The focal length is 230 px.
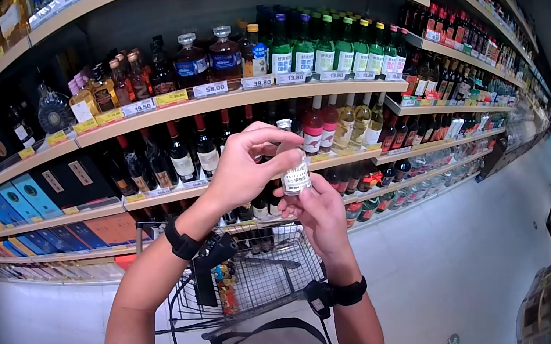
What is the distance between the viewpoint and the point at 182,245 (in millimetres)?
268

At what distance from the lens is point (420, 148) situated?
47.36 inches

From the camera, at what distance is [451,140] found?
124.8cm

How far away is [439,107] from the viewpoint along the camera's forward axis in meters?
0.885

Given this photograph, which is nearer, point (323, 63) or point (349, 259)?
point (349, 259)

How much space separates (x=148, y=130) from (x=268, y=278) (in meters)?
0.944

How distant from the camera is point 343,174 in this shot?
3.980ft

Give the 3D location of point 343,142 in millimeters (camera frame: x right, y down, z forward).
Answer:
(305, -133, 988)

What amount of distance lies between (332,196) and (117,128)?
24.19 inches

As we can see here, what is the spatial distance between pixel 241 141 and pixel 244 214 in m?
0.955

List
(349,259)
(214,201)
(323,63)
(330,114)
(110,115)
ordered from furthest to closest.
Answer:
(330,114) → (323,63) → (110,115) → (349,259) → (214,201)

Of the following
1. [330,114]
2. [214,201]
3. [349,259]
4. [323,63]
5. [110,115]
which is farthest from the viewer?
[330,114]

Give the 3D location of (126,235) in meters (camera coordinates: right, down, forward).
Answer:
(-0.815, 0.348, 1.023)

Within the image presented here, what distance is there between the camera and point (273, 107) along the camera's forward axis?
75.5cm

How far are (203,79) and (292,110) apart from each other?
0.335 meters

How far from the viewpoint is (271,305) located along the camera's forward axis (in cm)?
102.0

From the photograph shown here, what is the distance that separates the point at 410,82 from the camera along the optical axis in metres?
0.811

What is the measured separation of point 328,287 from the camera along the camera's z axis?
0.320 meters

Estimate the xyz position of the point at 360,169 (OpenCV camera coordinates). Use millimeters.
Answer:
(478, -16, 1222)

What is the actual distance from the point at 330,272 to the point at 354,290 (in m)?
0.051

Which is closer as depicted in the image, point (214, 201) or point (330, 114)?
point (214, 201)

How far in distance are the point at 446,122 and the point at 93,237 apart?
227.4 cm

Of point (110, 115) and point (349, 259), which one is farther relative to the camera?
point (110, 115)
